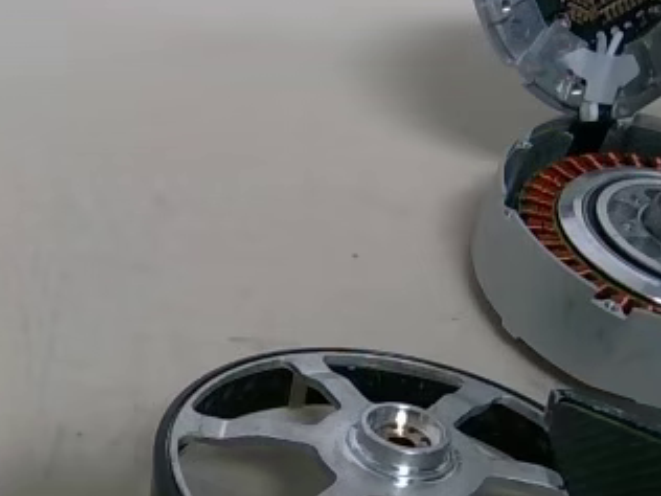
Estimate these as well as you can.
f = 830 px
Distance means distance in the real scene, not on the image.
the spot at (x=118, y=465)–the spot at (x=126, y=289) distance: 2.1in
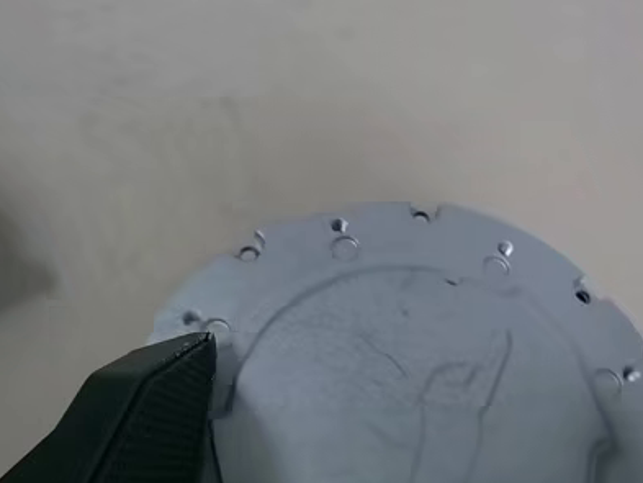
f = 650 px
the spot at (x=84, y=436)–the lid at (x=414, y=444) distance: 1.8in
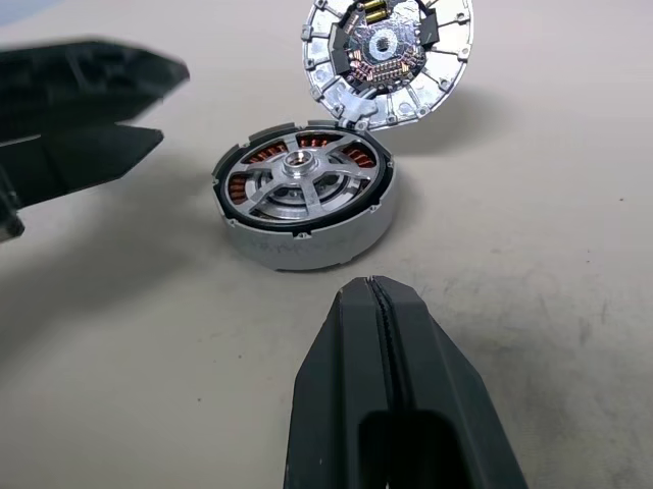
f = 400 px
the lid at (x=390, y=55)–the spoked rotor at (x=300, y=175) distance: 3.4in
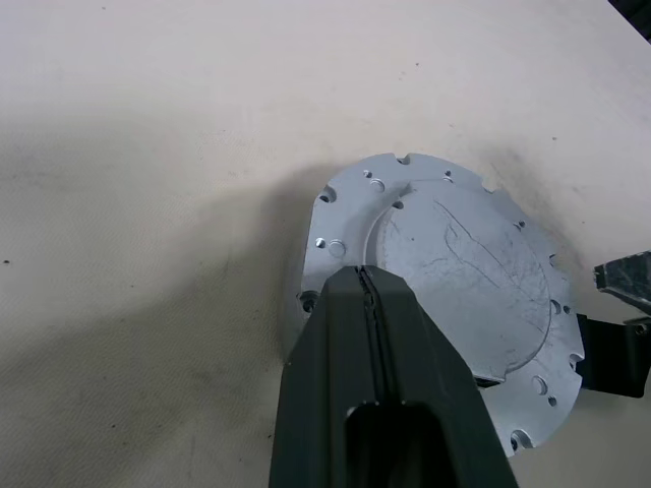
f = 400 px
the spot at (x=438, y=254)–the spot at (x=535, y=172) distance: 5.4in
